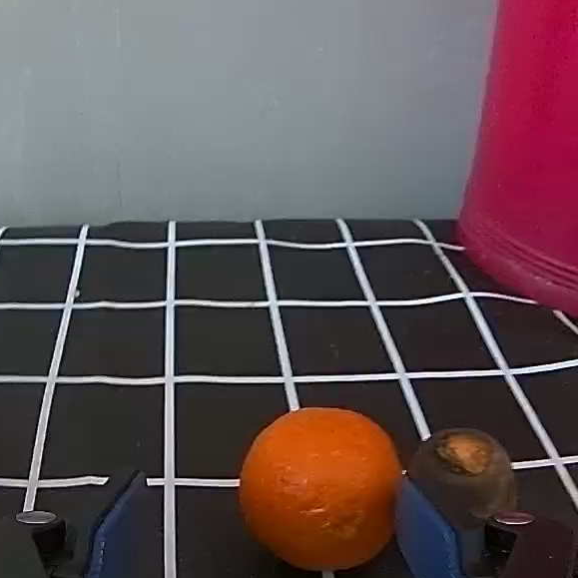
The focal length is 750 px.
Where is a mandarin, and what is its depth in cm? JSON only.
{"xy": [321, 473], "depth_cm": 16.2}
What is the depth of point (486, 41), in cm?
34.9
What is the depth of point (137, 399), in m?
0.23
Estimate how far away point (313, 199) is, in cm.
38.1
